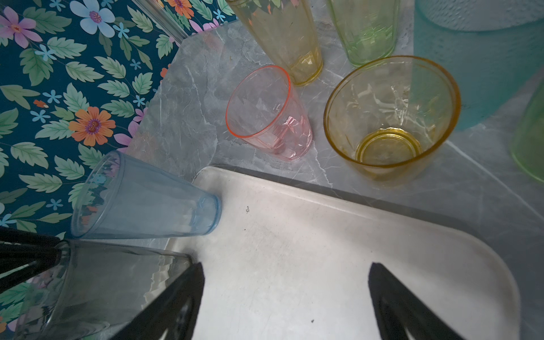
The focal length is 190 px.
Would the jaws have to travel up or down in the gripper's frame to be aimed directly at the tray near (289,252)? Down.
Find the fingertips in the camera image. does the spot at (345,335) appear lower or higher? Lower.
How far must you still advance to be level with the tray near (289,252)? 0.092 m.
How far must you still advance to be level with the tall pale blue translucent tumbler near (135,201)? 0.093 m.
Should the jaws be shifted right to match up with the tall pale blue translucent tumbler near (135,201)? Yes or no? No.
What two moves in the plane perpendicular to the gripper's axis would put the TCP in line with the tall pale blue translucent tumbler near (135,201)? 0.145 m to the left, 0.028 m down.
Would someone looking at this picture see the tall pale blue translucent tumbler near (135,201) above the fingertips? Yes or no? Yes.
